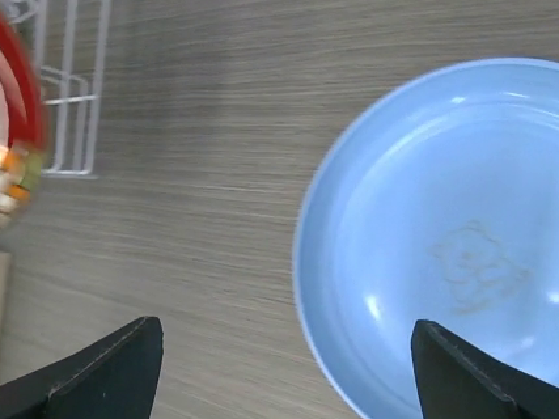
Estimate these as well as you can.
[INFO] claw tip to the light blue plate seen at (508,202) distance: 16.3 cm.
